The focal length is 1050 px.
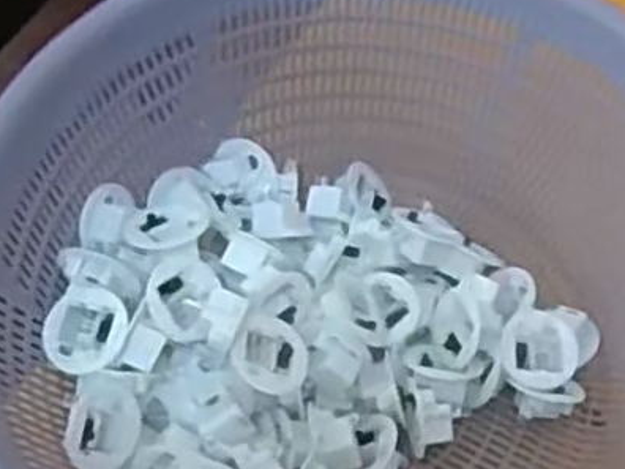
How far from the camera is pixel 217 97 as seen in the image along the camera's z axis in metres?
0.453

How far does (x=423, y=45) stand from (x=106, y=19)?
134 mm

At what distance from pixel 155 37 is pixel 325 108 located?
3.49 inches

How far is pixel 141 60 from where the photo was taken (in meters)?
0.419

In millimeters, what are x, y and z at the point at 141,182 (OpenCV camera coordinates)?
(-71, -21, 446)

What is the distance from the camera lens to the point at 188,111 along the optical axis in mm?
448

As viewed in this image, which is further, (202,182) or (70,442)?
(202,182)

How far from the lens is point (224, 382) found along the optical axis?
0.392 m

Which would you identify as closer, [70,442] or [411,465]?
[70,442]

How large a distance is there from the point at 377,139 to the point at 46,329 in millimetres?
176

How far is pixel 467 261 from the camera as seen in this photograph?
0.448 metres

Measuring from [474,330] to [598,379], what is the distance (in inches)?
2.67

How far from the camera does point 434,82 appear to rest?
46.3cm

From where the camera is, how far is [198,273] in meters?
0.413

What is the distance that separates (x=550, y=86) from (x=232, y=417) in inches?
7.43

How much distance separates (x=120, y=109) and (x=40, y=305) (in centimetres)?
8.5

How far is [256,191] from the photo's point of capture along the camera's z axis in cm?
44.9

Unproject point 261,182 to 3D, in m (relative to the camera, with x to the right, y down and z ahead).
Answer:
(-0.021, -0.022, 0.451)

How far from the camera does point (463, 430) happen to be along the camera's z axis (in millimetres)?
436

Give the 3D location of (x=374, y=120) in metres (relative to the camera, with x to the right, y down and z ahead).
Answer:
(0.028, -0.050, 0.477)

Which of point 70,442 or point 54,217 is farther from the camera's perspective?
point 54,217
